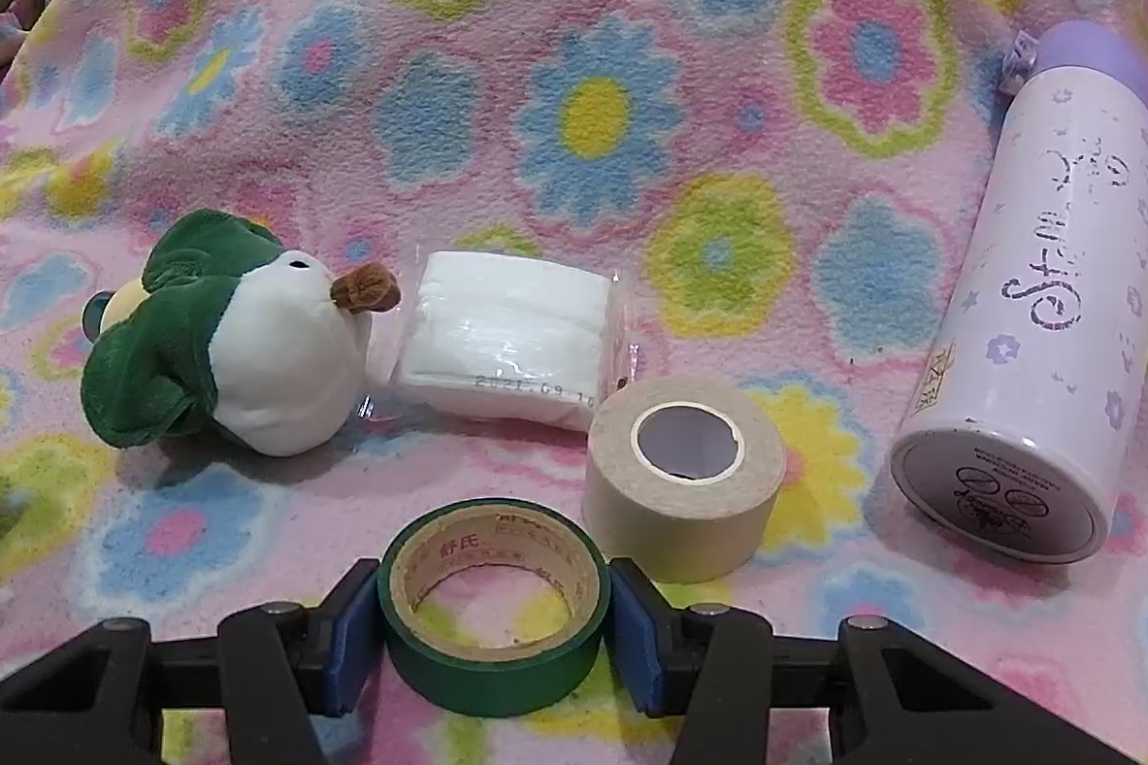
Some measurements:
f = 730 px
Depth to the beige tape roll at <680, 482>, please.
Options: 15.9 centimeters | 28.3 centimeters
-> 15.9 centimeters
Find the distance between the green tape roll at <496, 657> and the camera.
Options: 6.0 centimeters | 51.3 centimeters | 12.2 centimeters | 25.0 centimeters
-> 12.2 centimeters
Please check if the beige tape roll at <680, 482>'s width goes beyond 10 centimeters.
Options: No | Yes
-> No
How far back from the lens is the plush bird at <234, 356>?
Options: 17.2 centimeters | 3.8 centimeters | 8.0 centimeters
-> 17.2 centimeters
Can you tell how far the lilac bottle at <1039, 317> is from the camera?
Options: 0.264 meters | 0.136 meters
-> 0.136 meters
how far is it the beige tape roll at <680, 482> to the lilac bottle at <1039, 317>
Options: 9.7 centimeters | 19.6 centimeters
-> 9.7 centimeters
